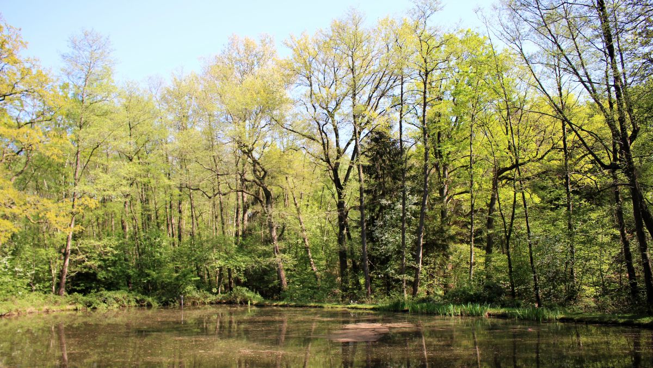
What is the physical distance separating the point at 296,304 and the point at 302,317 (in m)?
5.67

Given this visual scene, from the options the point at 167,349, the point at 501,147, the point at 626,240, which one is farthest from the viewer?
the point at 501,147

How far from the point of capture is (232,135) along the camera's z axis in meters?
21.4

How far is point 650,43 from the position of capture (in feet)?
29.2

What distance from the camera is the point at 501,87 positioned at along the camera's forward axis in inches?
640

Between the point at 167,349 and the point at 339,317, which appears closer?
the point at 167,349

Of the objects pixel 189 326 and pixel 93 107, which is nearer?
pixel 189 326

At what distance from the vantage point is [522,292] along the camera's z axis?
50.0ft

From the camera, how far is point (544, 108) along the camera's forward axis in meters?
18.7

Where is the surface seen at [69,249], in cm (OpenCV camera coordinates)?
(-1299, 330, 2150)

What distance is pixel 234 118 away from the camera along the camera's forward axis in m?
22.6

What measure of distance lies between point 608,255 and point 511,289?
337cm

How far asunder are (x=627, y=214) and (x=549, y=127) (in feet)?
27.1

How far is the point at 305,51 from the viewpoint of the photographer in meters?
20.7

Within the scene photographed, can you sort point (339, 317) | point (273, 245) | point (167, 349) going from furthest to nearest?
point (273, 245), point (339, 317), point (167, 349)

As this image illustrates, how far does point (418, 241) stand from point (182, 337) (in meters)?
10.4

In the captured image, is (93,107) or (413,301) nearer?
(413,301)

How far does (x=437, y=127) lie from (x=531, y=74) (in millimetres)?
4192

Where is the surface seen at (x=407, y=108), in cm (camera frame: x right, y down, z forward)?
(385, -357, 2022)

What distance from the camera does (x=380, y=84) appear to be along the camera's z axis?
71.6 feet

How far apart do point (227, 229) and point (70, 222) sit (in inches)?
362

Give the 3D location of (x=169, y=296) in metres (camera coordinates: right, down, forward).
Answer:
(-8.81, 6.32, 23.84)

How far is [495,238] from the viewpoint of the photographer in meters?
23.3
